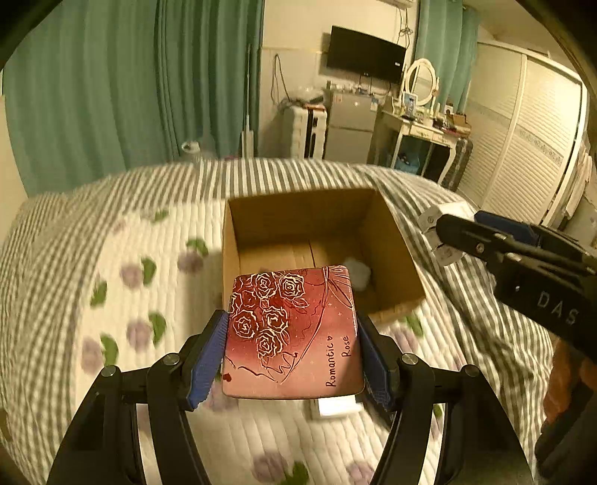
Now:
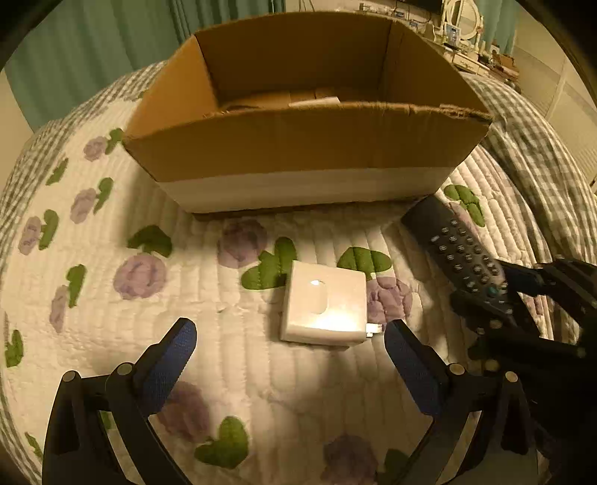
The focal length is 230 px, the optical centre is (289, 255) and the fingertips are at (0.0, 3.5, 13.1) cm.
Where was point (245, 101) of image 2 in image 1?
[259, 253]
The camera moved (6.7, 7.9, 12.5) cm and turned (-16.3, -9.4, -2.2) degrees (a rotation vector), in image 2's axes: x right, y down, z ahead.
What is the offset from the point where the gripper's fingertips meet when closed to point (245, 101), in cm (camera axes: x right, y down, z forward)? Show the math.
Same point in image 1: (259, 253)
Lens distortion: too large to triangulate
Depth ~ 23.3 cm
Right of the camera ~ -5.4 cm
Down from the camera ~ -18.9 cm
From the fingertips = (right, down, depth) - fingertips = (-5.4, -18.9, 23.3) - (0.0, 3.5, 13.1) = (-5.4, -22.4, 10.2) cm
Would closing now pinch that exact spot? no
